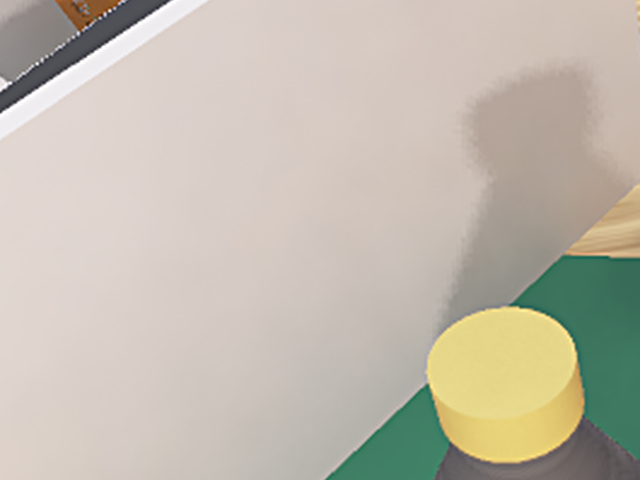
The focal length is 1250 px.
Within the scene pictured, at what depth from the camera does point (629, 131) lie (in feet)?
1.94

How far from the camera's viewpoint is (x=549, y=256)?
1.905 feet

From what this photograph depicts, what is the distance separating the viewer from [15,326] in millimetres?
389

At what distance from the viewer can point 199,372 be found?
451 mm

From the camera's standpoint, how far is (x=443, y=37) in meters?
0.48

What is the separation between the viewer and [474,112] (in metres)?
0.51
